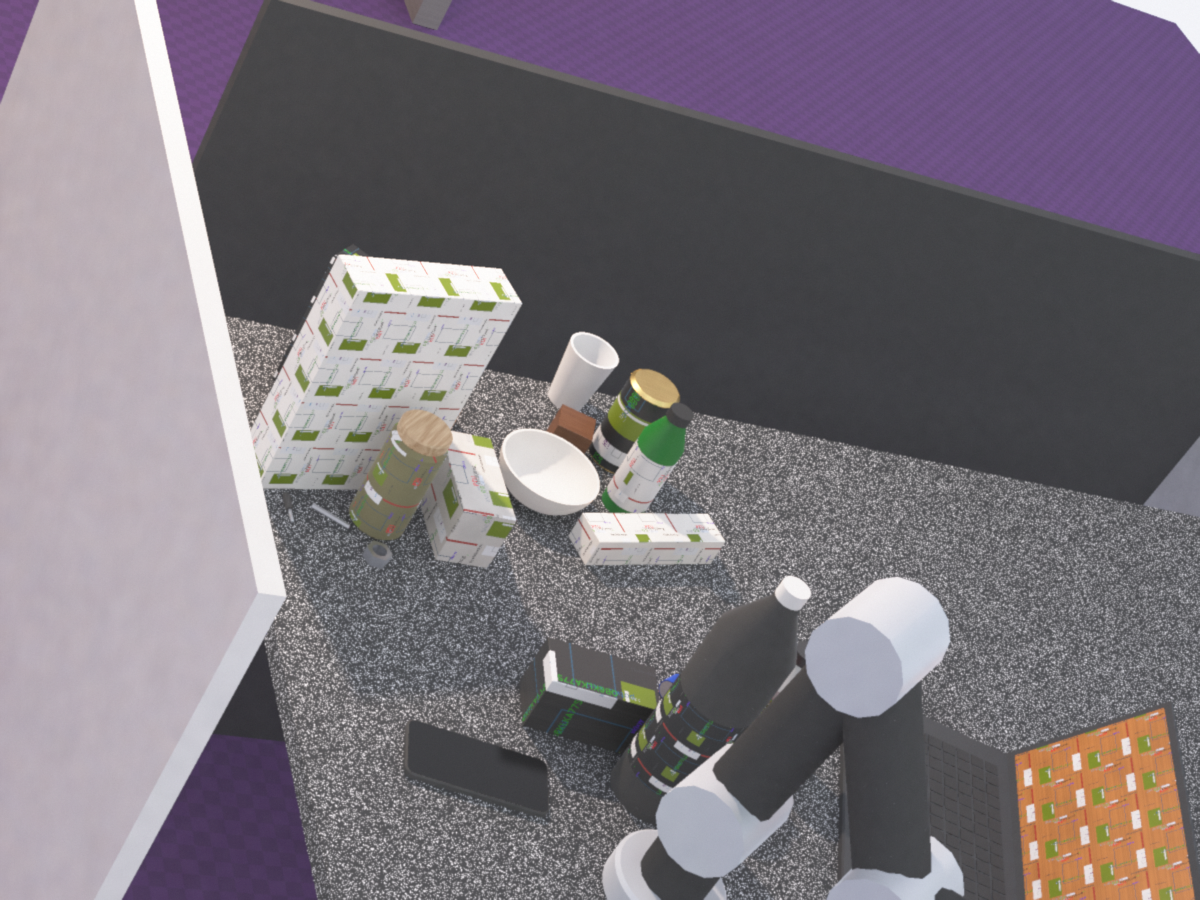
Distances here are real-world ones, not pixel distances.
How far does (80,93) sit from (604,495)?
856mm

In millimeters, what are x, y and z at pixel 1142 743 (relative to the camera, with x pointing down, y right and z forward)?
(332, 613, 2517)

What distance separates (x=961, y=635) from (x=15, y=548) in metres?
1.271

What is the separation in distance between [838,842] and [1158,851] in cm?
34.2

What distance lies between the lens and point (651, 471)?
8.485 ft

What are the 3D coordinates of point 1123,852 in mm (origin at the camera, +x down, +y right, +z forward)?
(434, 564, 2400)

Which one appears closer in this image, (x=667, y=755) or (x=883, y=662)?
(x=883, y=662)

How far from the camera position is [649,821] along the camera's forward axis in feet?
7.412

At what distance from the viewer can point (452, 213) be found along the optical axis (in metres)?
2.800

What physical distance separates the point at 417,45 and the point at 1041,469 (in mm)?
1330

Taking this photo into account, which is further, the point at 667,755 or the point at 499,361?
the point at 499,361

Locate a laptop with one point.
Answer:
[1061,813]

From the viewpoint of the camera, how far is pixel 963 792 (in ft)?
8.274

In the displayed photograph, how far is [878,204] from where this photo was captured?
2.978 m

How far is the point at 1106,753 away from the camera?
2.534m

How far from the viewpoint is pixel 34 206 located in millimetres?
2118

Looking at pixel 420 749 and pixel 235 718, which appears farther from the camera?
pixel 235 718

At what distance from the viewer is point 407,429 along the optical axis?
7.604 feet
